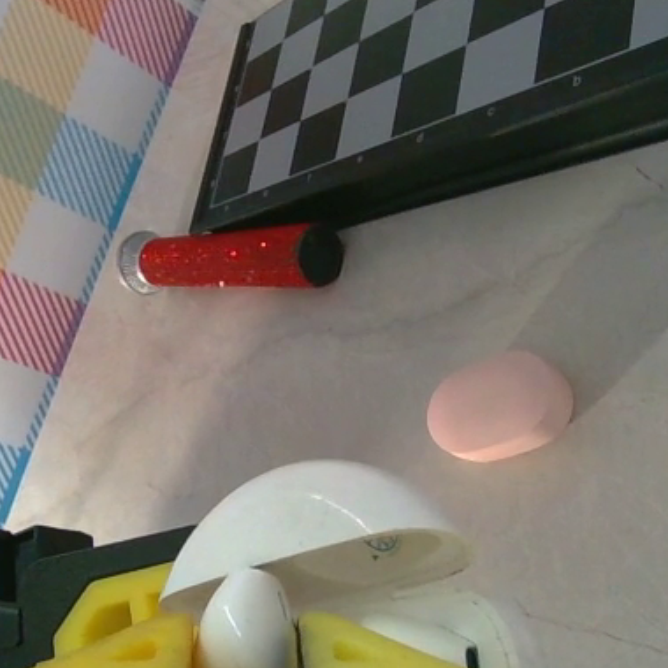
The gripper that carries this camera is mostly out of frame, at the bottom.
The gripper needs to line up with the red glittery tube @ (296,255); what side-to-side move does that take (centimetres)? Count left as positive.
Answer:
-3.3
tcp to the pink pebble-shaped case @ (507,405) along the approach axis, how far
Use centimetres.
Answer:
18.5
Is the closest approach of the TCP's axis to the chessboard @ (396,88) within 5 cm? Answer yes or no.
Answer:
no
